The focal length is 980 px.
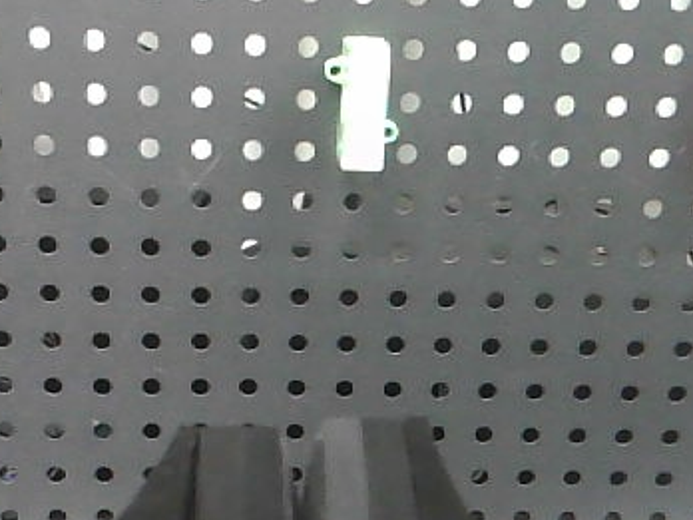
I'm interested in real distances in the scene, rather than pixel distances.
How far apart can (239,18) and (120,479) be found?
154 millimetres

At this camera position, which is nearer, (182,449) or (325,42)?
(182,449)

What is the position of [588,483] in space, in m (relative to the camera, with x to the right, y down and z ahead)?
(0.081, 0.075, 0.337)

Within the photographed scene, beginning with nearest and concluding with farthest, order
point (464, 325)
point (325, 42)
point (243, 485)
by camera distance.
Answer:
point (243, 485) → point (325, 42) → point (464, 325)

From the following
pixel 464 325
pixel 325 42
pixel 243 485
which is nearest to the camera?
pixel 243 485

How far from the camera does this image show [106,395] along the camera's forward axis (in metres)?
0.31

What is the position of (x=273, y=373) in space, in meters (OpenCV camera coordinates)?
(-0.023, 0.037, 0.317)

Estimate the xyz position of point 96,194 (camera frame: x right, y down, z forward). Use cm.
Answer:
(-7.7, -2.0, 29.7)

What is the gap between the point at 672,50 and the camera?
301 millimetres

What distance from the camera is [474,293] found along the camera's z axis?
0.32 meters

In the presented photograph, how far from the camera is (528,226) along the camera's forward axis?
310 mm

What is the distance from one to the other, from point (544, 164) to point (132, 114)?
127 mm

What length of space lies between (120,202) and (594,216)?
14.7 centimetres

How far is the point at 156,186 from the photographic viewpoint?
29.6 centimetres

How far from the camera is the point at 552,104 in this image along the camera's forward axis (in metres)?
0.30

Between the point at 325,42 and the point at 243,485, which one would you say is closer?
the point at 243,485

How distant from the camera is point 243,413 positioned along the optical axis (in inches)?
12.59

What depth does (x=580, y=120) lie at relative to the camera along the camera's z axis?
303 mm

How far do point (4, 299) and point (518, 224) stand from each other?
6.37 inches

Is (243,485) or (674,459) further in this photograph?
(674,459)

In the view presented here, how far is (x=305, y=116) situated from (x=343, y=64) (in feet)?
0.07

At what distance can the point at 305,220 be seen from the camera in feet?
0.99

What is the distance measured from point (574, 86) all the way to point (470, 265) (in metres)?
0.06
